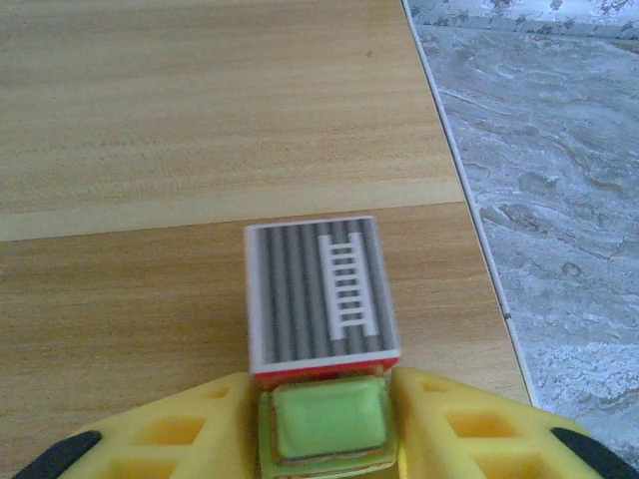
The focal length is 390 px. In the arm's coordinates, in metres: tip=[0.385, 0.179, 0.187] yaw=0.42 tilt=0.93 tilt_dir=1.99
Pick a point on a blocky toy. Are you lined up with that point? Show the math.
Blocky toy: pixel (316, 409)
Where the gripper would land, going straight down: (325, 387)
Error right in the image: about -0.002 m
Error up in the image: about -0.007 m
Image right, in the arm's axes = (cos(yaw), sin(yaw)) = (cos(0.42), sin(0.42)) = (0.913, 0.408)
Image up, in the arm's axes = (-sin(yaw), cos(yaw)) = (-0.408, 0.913)
Move = error right * image right + error up * image up = -0.002 * (0.913, 0.408) + (-0.007) * (-0.408, 0.913) = (0.001, -0.007) m
Goal = tip + move = (0.385, 0.179) + (0.001, -0.007) = (0.386, 0.172) m
Length of the move = sqrt(0.001^2 + (-0.007)^2) = 0.007 m
Lined up (within 0.02 m)? 0.007 < 0.02, so yes
